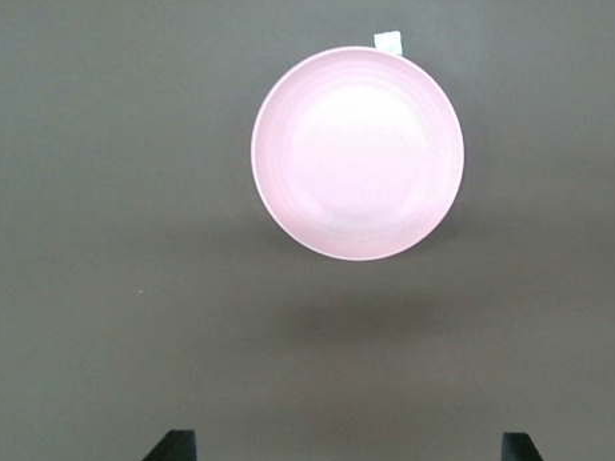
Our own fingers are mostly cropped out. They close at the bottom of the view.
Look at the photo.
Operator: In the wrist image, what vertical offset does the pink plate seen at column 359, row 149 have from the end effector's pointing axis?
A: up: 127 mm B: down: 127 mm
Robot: A
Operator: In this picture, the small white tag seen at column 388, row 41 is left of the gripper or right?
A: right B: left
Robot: A
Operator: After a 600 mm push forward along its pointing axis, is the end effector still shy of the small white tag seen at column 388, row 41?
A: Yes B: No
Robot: B
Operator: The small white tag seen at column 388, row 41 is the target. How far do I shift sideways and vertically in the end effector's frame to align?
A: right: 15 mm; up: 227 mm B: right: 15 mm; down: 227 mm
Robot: A
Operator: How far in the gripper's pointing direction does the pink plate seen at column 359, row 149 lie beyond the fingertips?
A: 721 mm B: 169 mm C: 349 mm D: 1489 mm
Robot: C
